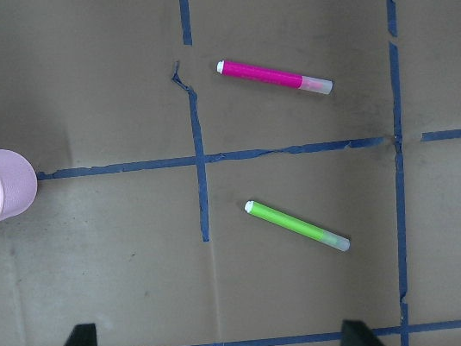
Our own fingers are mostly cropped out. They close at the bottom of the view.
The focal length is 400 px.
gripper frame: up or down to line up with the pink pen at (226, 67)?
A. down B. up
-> B
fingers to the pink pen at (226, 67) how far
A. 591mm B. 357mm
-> B
